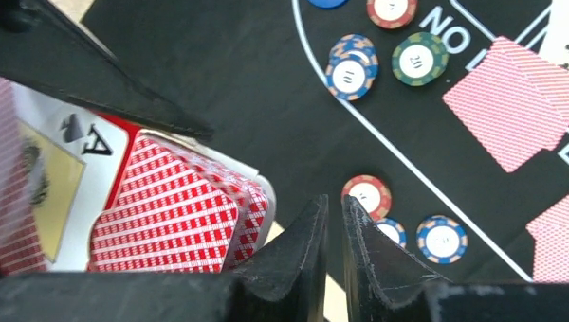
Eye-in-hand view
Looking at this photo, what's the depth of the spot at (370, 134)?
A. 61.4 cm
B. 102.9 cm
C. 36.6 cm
C
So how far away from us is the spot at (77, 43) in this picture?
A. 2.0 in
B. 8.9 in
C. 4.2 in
C
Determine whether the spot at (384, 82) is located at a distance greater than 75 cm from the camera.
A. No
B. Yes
A
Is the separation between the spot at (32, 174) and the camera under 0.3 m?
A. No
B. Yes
B
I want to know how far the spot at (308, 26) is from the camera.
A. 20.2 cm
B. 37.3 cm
B
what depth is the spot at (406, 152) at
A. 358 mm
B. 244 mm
A
